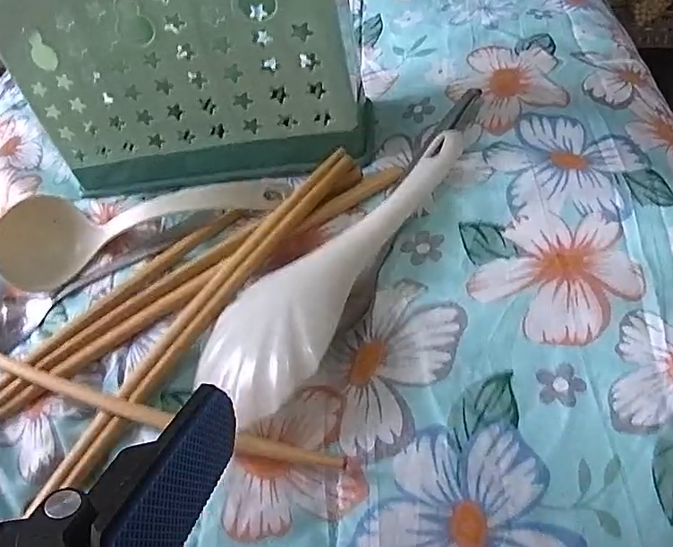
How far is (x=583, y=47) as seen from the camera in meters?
0.29

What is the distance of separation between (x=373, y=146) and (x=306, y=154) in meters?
0.04

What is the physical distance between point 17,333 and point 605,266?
285 millimetres

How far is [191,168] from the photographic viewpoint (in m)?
0.29

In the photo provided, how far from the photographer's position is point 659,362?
0.18 m

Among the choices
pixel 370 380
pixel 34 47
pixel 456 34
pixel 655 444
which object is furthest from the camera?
pixel 456 34

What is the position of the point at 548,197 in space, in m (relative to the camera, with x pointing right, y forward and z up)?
(0.093, 0.230, 0.034)

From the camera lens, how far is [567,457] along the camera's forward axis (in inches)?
6.61

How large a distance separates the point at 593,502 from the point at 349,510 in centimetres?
8.1

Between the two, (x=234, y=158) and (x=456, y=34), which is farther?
(x=456, y=34)

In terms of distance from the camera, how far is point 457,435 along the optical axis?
0.600 feet

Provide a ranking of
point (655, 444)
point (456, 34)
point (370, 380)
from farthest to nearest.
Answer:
point (456, 34), point (370, 380), point (655, 444)

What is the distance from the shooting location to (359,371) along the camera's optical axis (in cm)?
20.9

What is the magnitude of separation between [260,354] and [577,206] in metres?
0.15

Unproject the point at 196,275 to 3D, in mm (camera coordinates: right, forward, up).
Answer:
(-65, 250, -1)

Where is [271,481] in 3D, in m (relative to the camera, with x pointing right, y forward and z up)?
(-0.025, 0.187, -0.074)

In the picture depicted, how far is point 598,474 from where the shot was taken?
161mm

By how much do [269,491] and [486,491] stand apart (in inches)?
2.95

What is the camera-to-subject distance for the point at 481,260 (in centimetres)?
22.4

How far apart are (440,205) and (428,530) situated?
0.465 feet

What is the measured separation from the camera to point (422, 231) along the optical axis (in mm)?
241

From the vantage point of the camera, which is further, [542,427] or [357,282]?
[357,282]

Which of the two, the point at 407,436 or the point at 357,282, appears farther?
the point at 357,282
